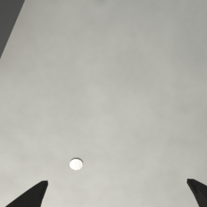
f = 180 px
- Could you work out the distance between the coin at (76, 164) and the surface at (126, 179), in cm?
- 8.4 cm
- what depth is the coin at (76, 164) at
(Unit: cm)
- 27.9 cm
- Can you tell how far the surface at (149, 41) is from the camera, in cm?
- 22.9 cm
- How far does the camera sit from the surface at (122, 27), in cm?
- 22.2 cm
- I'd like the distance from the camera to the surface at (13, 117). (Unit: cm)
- 25.2 cm
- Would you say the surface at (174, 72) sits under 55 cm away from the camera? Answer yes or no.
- yes
